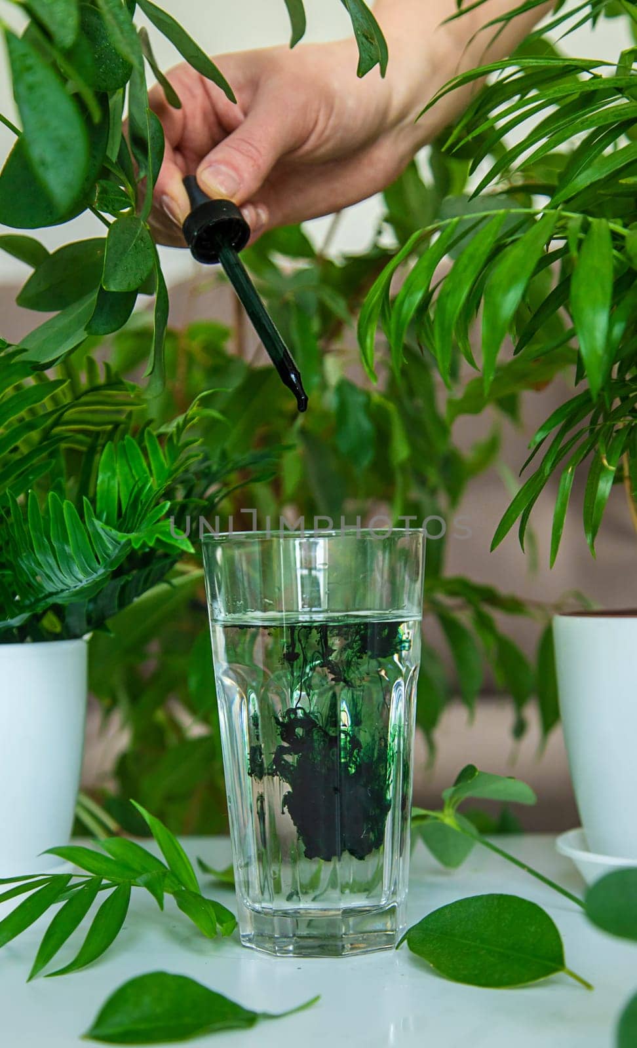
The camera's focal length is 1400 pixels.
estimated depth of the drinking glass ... 49.0 centimeters.
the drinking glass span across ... 6.7 centimeters.
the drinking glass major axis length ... 14.8 centimeters.
